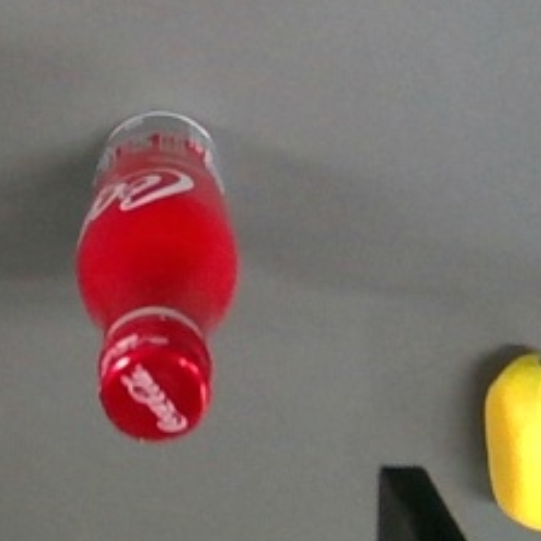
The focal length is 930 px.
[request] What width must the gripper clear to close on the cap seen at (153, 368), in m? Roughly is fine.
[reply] 0.03
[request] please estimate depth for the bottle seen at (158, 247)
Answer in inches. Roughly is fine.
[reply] 11
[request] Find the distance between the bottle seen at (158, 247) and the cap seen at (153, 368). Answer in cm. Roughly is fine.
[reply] 5
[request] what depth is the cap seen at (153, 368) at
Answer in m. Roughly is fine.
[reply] 0.22
